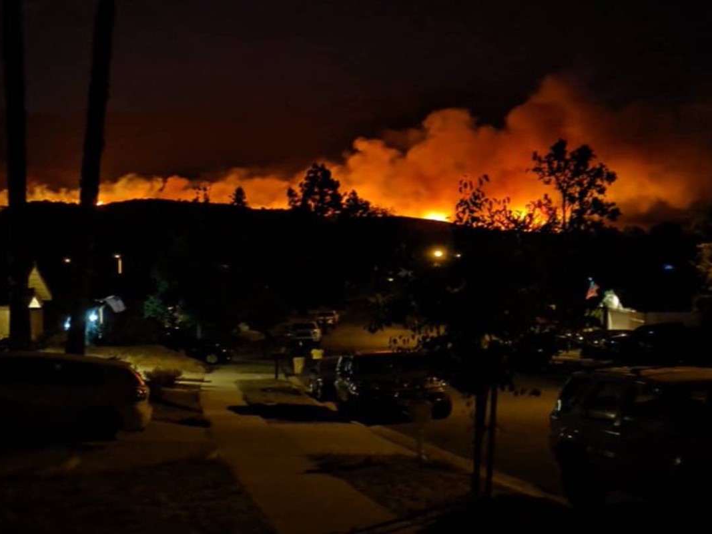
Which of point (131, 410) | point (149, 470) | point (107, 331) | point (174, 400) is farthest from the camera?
point (107, 331)

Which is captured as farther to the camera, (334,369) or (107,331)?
(107,331)

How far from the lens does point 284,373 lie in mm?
41360

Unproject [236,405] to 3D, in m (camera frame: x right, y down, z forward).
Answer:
(-3.17, 3.67, 26.45)

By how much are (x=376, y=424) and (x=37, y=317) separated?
88.9 feet

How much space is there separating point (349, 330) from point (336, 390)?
50.1 metres

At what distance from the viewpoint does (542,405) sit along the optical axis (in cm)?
2598

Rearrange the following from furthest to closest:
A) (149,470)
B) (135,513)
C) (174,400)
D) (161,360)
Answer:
(161,360), (174,400), (149,470), (135,513)

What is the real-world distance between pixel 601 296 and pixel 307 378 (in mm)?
26524

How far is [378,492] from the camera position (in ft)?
40.1

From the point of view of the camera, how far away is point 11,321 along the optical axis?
23.0 metres

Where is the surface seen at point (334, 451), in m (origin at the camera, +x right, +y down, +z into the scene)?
(-0.35, 3.05, 16.51)

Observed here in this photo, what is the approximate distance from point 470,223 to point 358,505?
3.72m

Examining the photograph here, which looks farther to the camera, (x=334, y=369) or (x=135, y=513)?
(x=334, y=369)

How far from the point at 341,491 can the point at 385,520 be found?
181 centimetres

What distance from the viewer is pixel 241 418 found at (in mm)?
22739

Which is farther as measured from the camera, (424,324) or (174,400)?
(174,400)

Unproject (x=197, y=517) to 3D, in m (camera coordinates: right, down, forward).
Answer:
(-1.64, 2.59, 10.31)

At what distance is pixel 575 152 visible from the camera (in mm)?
63945

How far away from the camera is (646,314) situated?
58.3 m

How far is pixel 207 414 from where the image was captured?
23411 millimetres

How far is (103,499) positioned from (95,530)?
5.17 feet

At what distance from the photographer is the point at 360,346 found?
6323cm
